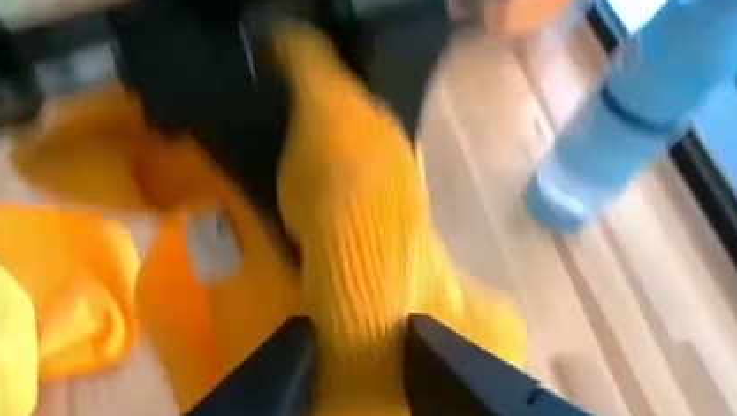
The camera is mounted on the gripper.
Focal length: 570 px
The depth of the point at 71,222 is 15.0 in.
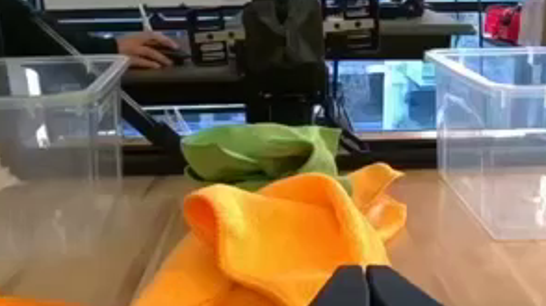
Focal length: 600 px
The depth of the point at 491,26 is 120.9 in.
